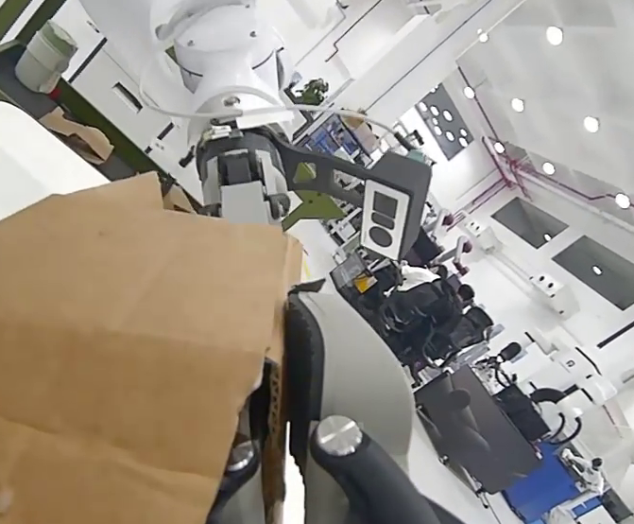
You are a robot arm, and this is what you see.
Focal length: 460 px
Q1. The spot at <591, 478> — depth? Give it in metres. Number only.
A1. 5.101

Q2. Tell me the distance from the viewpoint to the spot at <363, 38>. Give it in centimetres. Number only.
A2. 685.3

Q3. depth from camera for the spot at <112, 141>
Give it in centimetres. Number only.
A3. 118.3

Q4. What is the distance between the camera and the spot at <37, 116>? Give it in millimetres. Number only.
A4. 1022

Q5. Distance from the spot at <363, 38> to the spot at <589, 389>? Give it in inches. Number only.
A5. 217.5

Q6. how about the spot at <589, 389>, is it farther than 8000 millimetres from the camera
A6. no

